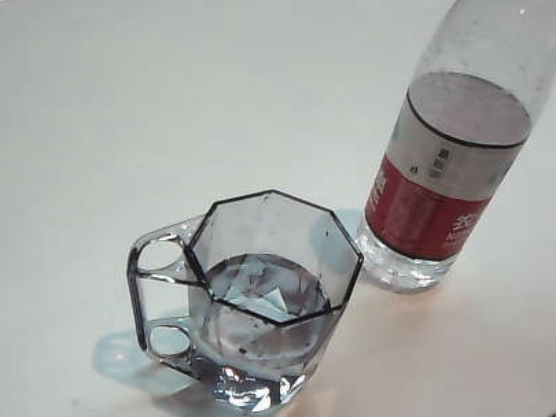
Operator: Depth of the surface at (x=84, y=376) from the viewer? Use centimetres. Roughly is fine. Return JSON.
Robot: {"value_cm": 34}
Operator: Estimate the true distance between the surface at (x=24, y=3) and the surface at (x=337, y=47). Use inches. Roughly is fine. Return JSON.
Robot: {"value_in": 12}
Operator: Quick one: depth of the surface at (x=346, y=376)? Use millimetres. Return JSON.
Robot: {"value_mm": 365}
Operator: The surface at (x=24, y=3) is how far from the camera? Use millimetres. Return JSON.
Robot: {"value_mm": 596}
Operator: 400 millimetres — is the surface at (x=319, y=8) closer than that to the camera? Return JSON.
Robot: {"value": false}
